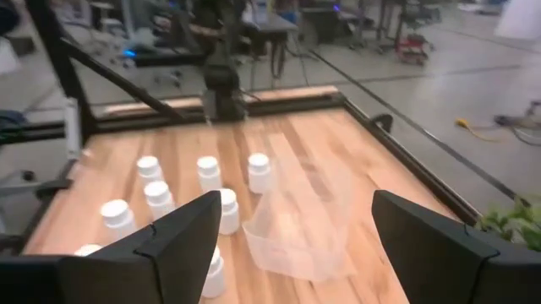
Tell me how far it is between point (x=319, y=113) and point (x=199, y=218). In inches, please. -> ~30.8 inches
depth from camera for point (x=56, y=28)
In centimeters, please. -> ~57.8 centimeters
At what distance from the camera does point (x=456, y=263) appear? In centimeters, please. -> ~6.4 centimeters
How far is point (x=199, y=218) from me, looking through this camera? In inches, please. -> ~3.3 inches
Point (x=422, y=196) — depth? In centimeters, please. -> ~53.2 centimeters
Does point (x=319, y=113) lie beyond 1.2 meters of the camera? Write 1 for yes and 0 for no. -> 0
